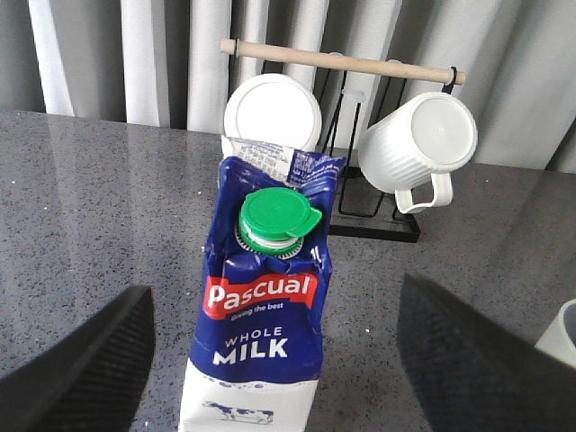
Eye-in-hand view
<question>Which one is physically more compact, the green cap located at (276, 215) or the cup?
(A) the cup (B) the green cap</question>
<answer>B</answer>
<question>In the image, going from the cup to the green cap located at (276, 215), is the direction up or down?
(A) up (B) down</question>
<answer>B</answer>
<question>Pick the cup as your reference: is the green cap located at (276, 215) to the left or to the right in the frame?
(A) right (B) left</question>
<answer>B</answer>
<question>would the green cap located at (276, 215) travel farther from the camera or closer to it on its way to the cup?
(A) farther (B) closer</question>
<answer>A</answer>
